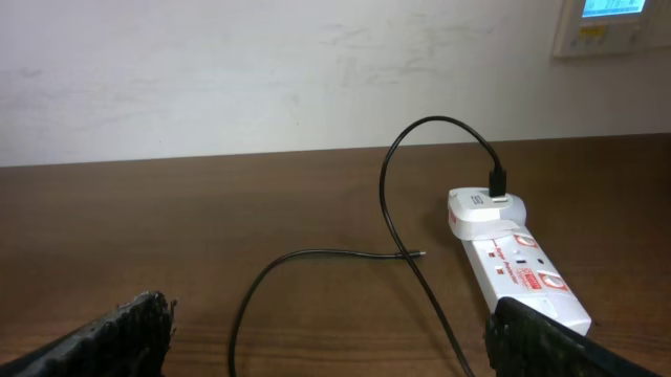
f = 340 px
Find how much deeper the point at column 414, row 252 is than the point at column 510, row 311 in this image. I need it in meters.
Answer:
Behind the point at column 510, row 311, at a greater camera distance, sits the point at column 414, row 252, by 0.278 meters.
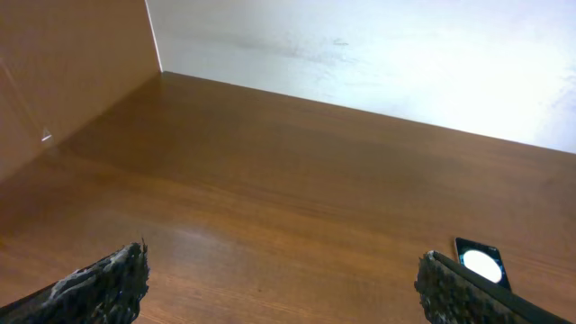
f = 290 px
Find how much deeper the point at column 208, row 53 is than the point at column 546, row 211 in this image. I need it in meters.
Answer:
Behind the point at column 546, row 211, at a greater camera distance, sits the point at column 208, row 53, by 0.239 meters.
